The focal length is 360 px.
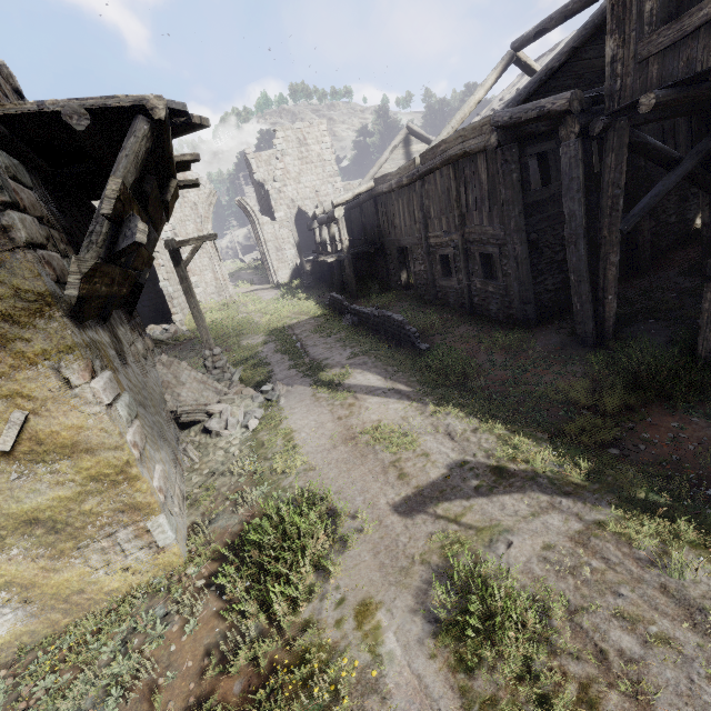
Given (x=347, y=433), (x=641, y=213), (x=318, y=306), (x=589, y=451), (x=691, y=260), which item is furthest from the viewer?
(x=318, y=306)

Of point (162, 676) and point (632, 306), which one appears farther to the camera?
point (632, 306)

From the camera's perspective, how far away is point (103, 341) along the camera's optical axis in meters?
5.50

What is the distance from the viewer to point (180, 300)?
2412cm

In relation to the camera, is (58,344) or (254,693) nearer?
(254,693)

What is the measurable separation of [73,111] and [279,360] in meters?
8.85

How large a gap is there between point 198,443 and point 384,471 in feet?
16.7

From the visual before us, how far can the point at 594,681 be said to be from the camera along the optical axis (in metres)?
3.03

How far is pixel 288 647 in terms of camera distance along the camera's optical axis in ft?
12.8

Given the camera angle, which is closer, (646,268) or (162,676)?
(162,676)

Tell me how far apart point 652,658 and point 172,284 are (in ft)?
84.6

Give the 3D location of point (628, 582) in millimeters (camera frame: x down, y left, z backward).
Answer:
(2338, -2807, -3658)

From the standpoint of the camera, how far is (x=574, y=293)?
8.75 meters

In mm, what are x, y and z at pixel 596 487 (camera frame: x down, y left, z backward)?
(1802, -3293, -4867)

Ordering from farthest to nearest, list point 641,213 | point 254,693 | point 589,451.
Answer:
point 641,213, point 589,451, point 254,693

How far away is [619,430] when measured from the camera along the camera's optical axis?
592cm

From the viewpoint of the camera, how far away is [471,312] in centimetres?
1297

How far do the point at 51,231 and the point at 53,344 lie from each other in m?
2.00

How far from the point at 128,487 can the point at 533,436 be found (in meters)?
6.34

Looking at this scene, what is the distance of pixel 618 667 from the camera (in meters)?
3.08

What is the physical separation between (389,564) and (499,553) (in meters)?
1.34

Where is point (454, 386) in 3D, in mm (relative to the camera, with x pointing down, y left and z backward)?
(728, -2371, -8477)

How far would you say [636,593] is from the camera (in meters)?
3.55
